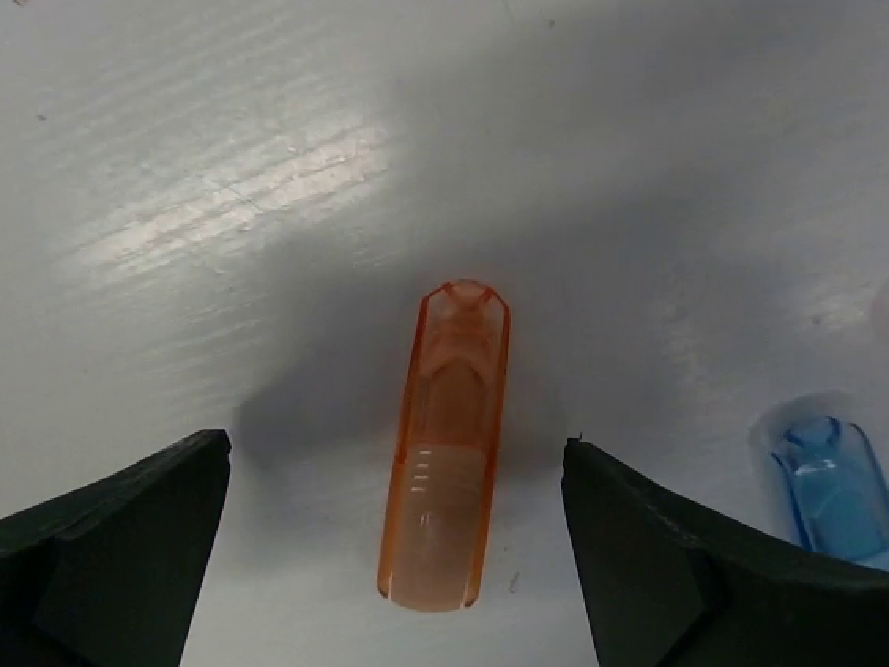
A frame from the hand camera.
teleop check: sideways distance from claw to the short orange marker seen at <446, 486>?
1.3 cm right
